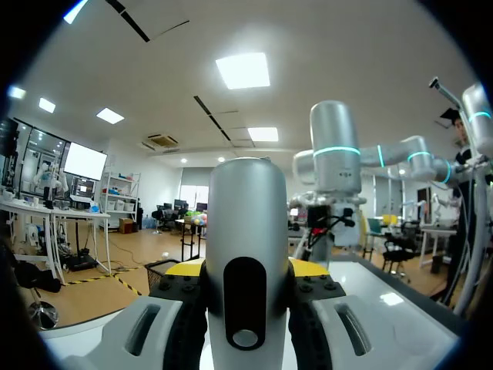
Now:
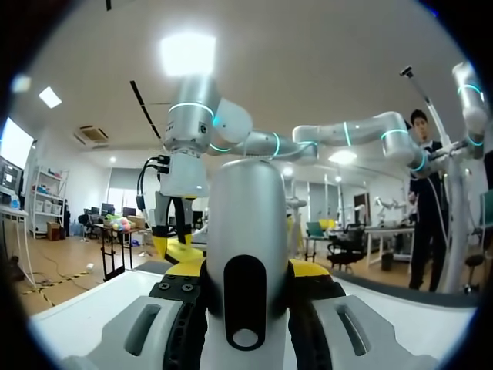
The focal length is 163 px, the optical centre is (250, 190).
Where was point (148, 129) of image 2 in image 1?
[217, 134]
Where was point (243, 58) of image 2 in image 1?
[295, 67]
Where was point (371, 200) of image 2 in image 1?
[432, 196]
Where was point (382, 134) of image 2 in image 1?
[408, 156]
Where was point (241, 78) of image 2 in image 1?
[297, 84]
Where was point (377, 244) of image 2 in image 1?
[432, 244]
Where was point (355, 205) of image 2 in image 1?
[418, 200]
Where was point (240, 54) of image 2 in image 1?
[291, 64]
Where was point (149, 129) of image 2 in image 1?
[218, 134]
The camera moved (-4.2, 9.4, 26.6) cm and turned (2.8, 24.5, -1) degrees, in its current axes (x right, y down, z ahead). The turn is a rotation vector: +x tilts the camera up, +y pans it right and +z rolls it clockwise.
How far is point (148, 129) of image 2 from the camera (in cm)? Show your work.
Match in image 1: (217, 134)
Lens distortion: too large to triangulate
Depth ≈ 269.7 cm
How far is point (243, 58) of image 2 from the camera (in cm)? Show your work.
Match in image 1: (295, 67)
Lens distortion: too large to triangulate
Depth ≈ 142.3 cm
